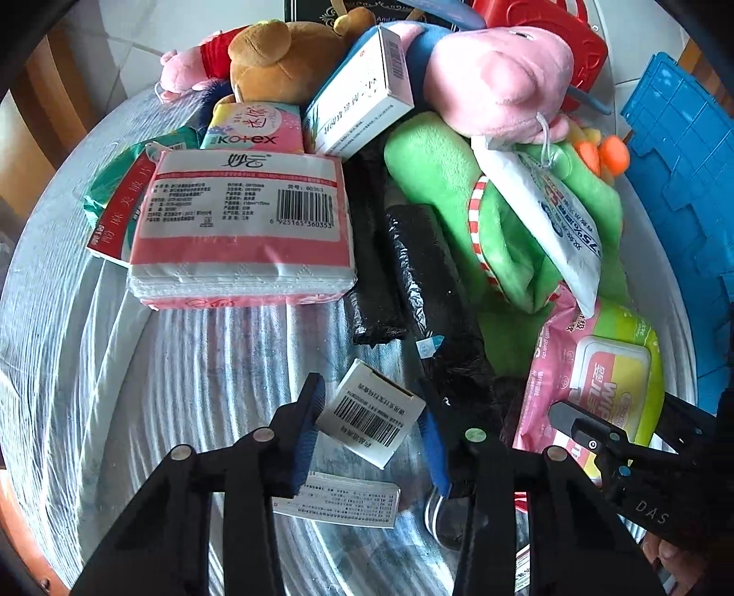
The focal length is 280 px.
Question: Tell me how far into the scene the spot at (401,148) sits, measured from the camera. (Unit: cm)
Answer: The camera is 15.5 cm from the spot at (401,148).

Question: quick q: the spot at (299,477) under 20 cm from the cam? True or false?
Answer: true

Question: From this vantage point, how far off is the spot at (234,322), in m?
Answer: That's 0.171 m.

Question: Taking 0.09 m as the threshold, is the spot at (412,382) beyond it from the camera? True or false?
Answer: true

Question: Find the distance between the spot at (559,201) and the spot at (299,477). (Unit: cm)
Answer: About 18.7 cm apart.

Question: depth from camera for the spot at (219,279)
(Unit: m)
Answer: I'd say 0.118 m.

